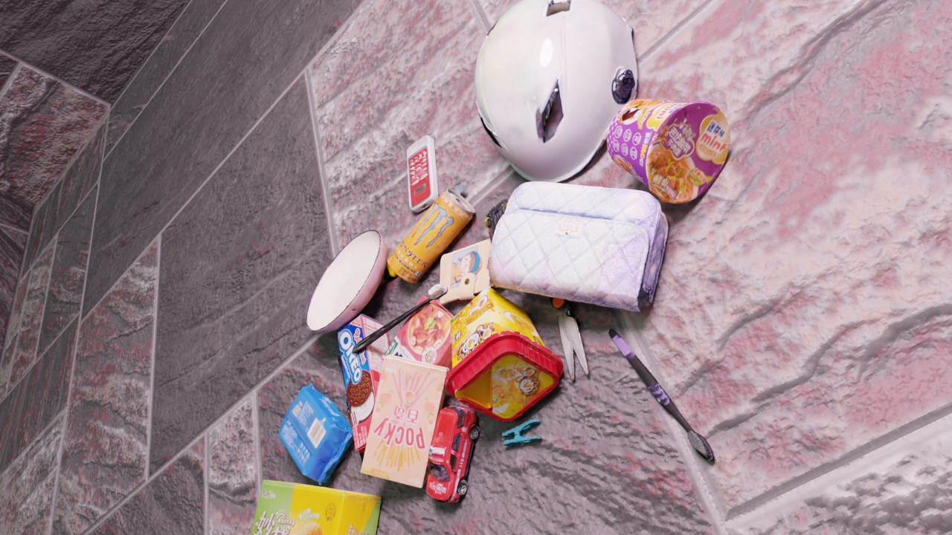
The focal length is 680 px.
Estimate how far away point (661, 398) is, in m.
0.707
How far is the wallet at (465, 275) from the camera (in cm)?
95.9
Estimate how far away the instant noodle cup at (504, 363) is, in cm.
82.3
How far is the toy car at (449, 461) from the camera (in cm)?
85.7
